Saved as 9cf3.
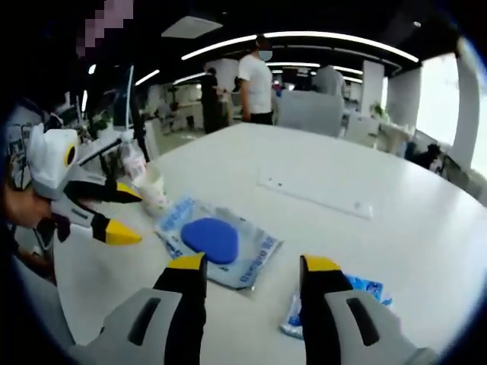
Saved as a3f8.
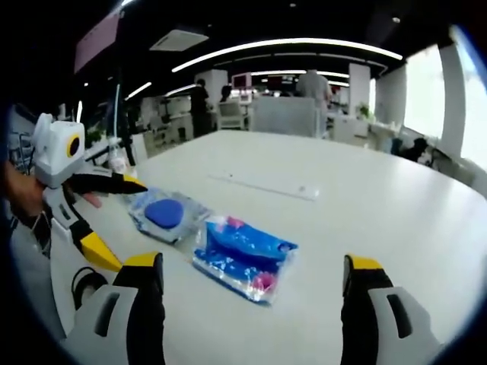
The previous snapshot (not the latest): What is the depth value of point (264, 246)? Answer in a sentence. That's 228 millimeters.
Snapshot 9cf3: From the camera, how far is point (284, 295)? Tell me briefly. About 175 millimeters from the camera.
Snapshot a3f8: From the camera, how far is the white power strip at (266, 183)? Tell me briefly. 409 millimeters or so.
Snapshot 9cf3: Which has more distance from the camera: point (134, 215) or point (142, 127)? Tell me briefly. Point (142, 127).
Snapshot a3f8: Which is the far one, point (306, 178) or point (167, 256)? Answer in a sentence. Point (306, 178) is further away.
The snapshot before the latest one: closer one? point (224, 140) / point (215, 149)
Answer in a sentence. Point (215, 149) is nearer.
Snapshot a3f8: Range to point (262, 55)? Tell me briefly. Depth: 3900 millimeters.
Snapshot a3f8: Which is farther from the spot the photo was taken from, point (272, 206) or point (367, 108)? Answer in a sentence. It's point (367, 108).
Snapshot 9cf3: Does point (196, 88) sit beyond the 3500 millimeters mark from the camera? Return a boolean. True
